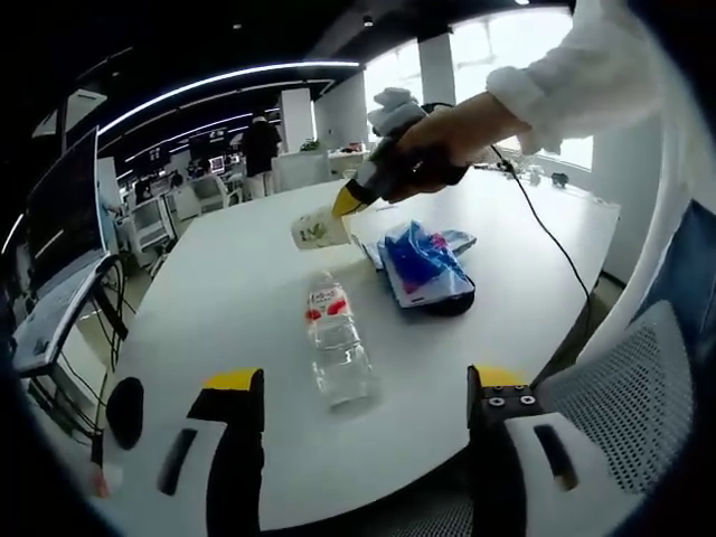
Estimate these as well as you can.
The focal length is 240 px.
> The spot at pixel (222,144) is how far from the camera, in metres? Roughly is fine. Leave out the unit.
2.63
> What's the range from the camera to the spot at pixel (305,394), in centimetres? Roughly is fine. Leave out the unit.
20
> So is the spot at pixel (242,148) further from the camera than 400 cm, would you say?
Nope.
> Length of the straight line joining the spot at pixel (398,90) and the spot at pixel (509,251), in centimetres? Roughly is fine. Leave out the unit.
36
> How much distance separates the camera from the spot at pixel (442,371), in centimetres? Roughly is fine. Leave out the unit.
21
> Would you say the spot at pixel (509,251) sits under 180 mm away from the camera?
Nope.
